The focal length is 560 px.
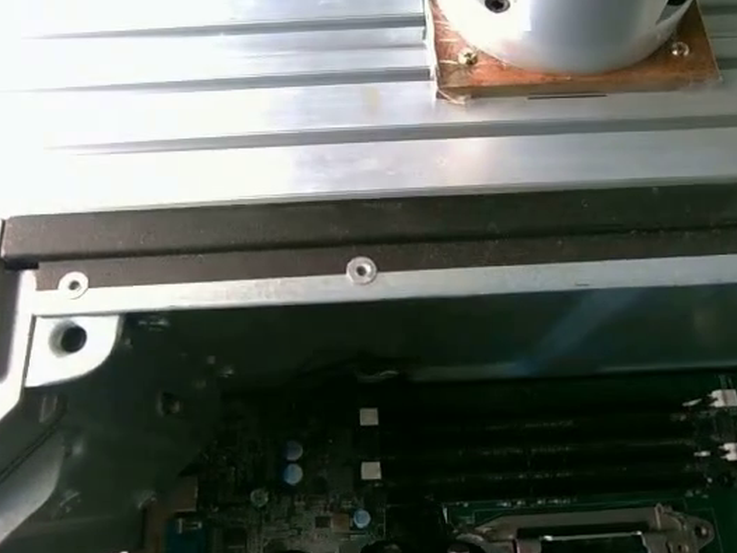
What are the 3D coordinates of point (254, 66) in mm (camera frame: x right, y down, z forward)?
(-66, -121, 325)

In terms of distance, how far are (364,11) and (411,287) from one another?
0.292 m

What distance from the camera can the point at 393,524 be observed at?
216 mm

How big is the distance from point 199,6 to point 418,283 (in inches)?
12.54

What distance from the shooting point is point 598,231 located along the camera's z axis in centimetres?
9.7

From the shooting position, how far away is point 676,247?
9.6cm

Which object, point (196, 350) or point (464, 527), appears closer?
point (196, 350)

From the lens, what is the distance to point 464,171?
0.296 metres

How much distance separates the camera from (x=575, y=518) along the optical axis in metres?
0.214

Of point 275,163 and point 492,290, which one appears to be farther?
point 275,163

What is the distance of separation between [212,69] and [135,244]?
259 millimetres

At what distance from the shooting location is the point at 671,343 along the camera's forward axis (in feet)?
0.646

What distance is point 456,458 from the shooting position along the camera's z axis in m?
0.224

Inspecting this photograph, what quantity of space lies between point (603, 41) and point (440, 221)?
0.816 feet

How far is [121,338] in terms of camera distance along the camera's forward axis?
9.8cm

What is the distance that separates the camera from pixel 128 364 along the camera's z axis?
126 millimetres

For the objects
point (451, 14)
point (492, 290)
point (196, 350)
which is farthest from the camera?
point (451, 14)

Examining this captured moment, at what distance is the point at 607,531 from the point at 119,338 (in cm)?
20.0

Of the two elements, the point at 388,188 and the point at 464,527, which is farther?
the point at 388,188

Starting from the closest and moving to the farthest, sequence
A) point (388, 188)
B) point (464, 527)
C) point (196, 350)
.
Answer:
point (196, 350) → point (464, 527) → point (388, 188)

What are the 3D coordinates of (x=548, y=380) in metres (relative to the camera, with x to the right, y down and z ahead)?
(0.078, 0.045, 0.235)

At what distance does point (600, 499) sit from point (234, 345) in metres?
0.158

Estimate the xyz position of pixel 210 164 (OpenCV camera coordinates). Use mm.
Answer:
(-85, -60, 301)
